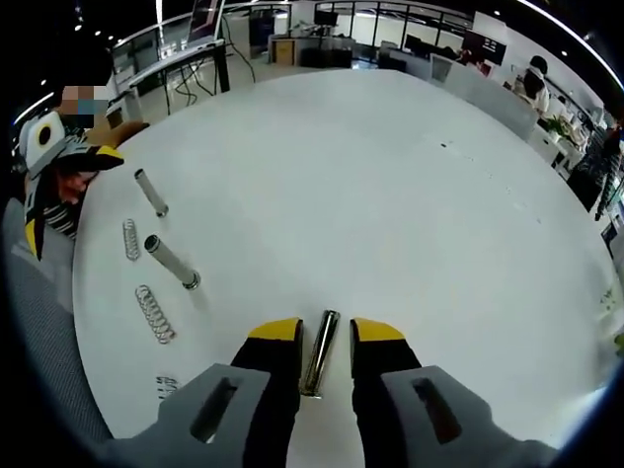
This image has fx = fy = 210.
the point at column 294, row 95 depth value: 383 mm.
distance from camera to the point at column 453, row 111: 428 mm.
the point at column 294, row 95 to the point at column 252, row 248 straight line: 382 mm.
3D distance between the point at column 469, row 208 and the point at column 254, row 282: 241 mm.
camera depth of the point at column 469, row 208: 194 mm.
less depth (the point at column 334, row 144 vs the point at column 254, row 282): The point at column 254, row 282.
